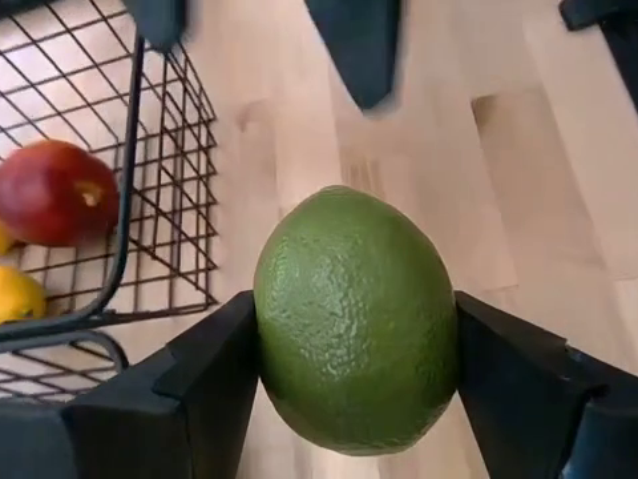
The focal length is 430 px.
(1) The green lime near column 358, row 319: more than 200 mm from the lens or not? (yes/no)
Solution: No
(2) Depth to the surface at column 160, row 96, please. I need it in millimetres.
Solution: Approximately 371 mm
(3) depth from camera for the surface at column 89, row 139
I need it in millimetres.
Solution: Approximately 386 mm
(4) How far are the green lime near column 358, row 319 and the surface at column 270, row 317 from each other? I need it in millimetres.
Solution: Approximately 19 mm
(5) From where the camera sits, does the surface at column 121, row 133 lie nearer than the surface at column 250, row 443? (yes/no)
Solution: No
(6) Is the surface at column 270, row 317 or is the surface at column 282, row 85 the farther one from the camera?
Solution: The surface at column 282, row 85
